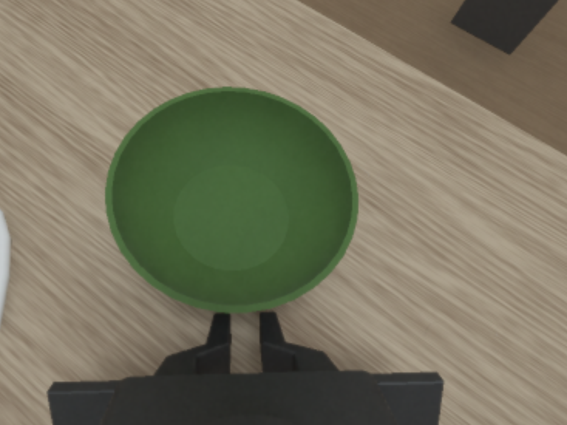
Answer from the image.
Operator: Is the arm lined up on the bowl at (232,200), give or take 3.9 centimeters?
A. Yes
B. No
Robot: B
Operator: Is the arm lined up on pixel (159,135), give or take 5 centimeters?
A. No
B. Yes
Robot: A
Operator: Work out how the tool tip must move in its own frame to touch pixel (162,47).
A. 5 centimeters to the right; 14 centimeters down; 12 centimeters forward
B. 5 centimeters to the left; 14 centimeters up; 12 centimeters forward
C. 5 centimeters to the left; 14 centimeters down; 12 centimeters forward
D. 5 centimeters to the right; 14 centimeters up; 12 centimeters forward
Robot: B
